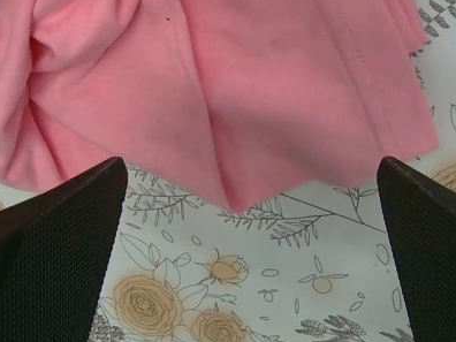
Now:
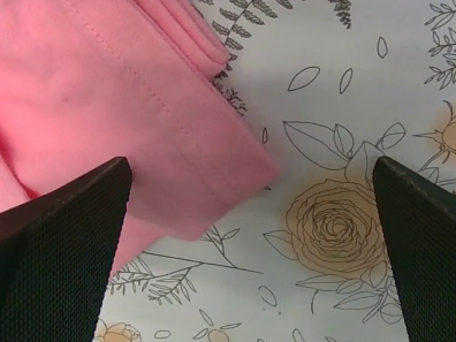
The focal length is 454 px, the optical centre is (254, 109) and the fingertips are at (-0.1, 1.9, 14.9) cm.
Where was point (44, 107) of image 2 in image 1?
[249, 46]
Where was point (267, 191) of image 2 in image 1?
[416, 161]
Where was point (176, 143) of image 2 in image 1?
[364, 100]
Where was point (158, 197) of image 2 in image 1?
[327, 144]
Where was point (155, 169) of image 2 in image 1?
[336, 119]
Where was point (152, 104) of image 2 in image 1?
[355, 63]
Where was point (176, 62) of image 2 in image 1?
[390, 34]
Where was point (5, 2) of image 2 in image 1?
out of view
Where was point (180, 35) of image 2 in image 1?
[399, 12]
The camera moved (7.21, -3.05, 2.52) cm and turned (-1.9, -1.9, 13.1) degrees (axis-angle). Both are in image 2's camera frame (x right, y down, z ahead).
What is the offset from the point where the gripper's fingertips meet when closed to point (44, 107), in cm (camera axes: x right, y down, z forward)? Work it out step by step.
In image 1: (249, 46)
Lens distortion: small
With the camera's turn undone = (249, 46) rotated by (1.9, 1.9, -13.1) degrees = (248, 32)
Disparity in x = 248 − 44 = 204 px
Pixels from centre = 248 − 254 = -6 px
Depth = (focal length × move right − pixels from centre × move ahead) ÷ disparity = (454 × 7.21 − (-6) × 2.52) ÷ 204 = (3273.34 − (-15.12)) ÷ 204 = 3288.46 ÷ 204 = 16.1 cm
Right of the camera = (x − centre x) × depth ÷ focal length = (44 − 254) × 16.1 ÷ 454 = -7.4 cm
Down from the camera = (y − centre y) × depth ÷ focal length = (107 − 109) × 16.1 ÷ 454 = -0.1 cm
Offset = (right, down, depth) − fingertips = (-7.4, -0.1, 16.1) − (-0.1, 1.9, 14.9) = (-7.3, -2.0, 1.2) cm
Is that point where the fingertips would close? no
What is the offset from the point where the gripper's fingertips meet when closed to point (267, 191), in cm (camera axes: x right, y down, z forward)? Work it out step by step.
In image 1: (416, 161)
Lens distortion: small
With the camera's turn undone = (416, 161) rotated by (1.9, 1.9, -13.1) degrees = (439, 106)
Disparity in x = 439 − 267 = 172 px
Pixels from centre = 439 − 254 = 185 px
Depth = (focal length × move right − pixels from centre × move ahead) ÷ disparity = (454 × 7.21 − 185 × 2.52) ÷ 172 = (3273.34 − 466.2) ÷ 172 = 2807.14 ÷ 172 = 16.3 cm
Right of the camera = (x − centre x) × depth ÷ focal length = (267 − 254) × 16.3 ÷ 454 = 0.5 cm
Down from the camera = (y − centre y) × depth ÷ focal length = (191 − 109) × 16.3 ÷ 454 = 2.9 cm
Offset = (right, down, depth) − fingertips = (0.5, 2.9, 16.3) − (-0.1, 1.9, 14.9) = (0.6, 1.0, 1.4) cm
Is that point where the fingertips would close? maybe
